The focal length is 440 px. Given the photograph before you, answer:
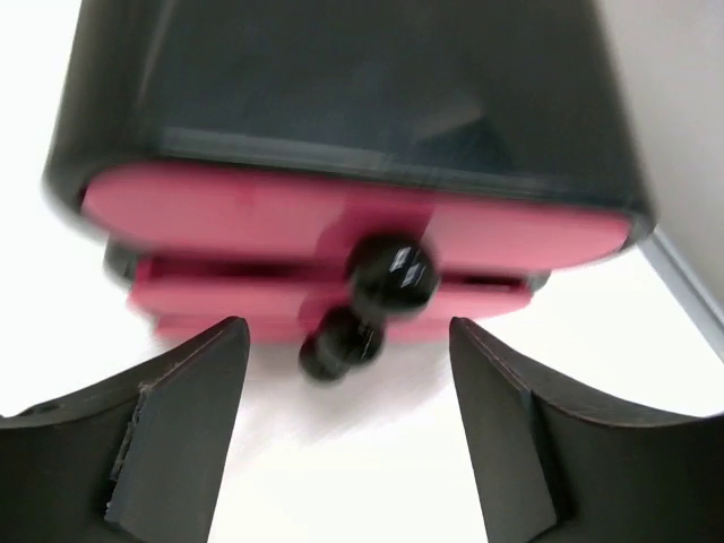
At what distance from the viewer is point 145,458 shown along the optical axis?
0.081 meters

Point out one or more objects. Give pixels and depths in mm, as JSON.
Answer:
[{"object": "box", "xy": [339, 91], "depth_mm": 117}]

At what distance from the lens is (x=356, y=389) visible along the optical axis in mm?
275

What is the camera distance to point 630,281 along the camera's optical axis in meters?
0.364

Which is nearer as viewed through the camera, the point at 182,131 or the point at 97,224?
the point at 182,131

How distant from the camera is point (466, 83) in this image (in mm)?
130

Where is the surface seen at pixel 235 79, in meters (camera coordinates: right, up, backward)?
(-0.032, 0.050, -0.110)

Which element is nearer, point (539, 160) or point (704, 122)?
point (539, 160)

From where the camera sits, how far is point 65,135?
0.340ft

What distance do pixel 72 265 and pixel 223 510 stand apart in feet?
0.533

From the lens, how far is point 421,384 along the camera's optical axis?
0.943 feet

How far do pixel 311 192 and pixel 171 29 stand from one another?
53 mm

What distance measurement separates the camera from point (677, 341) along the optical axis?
0.357m

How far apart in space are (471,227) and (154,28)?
104 millimetres

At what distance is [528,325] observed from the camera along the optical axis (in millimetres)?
324

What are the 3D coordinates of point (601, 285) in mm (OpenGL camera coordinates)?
(190, -6, -354)

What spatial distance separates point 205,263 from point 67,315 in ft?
0.446

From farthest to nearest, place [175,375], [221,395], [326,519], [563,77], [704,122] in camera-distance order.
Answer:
[704,122]
[326,519]
[563,77]
[221,395]
[175,375]
